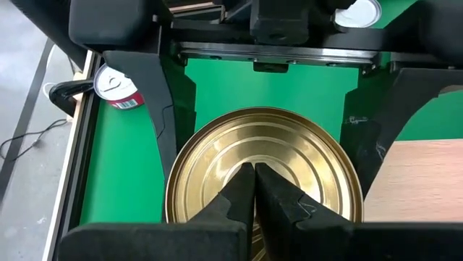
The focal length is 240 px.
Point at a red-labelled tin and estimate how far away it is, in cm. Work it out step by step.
Position in the image: (114, 87)
Edges: (96, 73), (138, 105)
Size in pixels = √((138 - 96)² + (105 - 73)²) = 53 px
Actual size ≈ 7.1 cm
Depth = focal length × actual size / size in pixels = 240 × 7.1 / 53 = 32.2 cm
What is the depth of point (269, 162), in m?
0.12
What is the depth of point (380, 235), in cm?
3.5
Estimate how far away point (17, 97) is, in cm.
137.3
